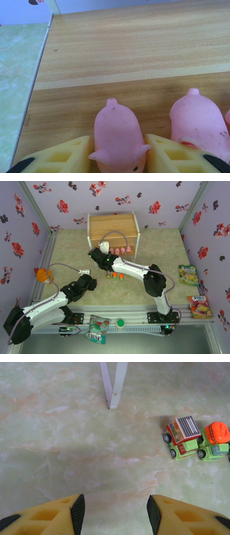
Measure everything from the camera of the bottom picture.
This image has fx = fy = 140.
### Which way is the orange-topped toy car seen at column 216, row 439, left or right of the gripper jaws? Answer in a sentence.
Relative to my fingers, the orange-topped toy car seen at column 216, row 439 is on my right.

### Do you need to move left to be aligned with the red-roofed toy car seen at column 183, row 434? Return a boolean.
False

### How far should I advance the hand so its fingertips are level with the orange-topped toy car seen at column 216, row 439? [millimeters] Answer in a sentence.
In the pointing direction, the distance still to close between the jaws and the orange-topped toy car seen at column 216, row 439 is 98 millimeters.

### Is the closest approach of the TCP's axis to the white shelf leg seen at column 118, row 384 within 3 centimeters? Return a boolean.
False

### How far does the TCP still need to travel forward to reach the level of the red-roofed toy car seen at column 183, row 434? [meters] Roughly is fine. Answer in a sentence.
Along where the gripper points, the separation between its tips and the red-roofed toy car seen at column 183, row 434 is 0.09 meters.

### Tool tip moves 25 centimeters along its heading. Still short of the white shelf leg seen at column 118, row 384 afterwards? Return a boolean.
False

